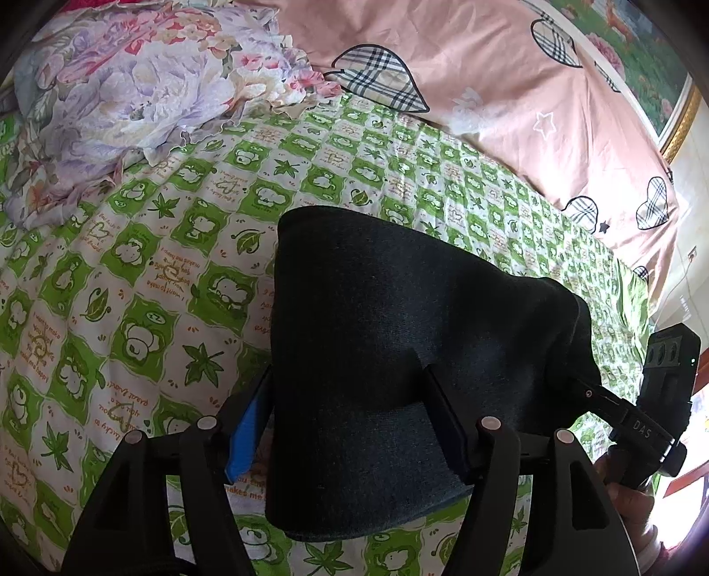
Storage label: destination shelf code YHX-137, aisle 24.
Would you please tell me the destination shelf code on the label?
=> The destination shelf code is YHX-137.
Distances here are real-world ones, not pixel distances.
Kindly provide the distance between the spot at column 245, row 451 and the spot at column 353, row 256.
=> 8.9 cm.
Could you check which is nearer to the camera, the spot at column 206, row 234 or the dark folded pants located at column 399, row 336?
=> The dark folded pants located at column 399, row 336.
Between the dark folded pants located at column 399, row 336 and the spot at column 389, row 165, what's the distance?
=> 25.7 cm.
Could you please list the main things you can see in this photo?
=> Dark folded fabric, patterned bedding, gripper, hand, framed picture
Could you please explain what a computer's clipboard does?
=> It temporarily holds copied or cut data so that it can be pasted elsewhere.
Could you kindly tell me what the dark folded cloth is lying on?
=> The dark folded cloth is lying on a green and white patterned sheet.
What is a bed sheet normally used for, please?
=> Covering a mattress
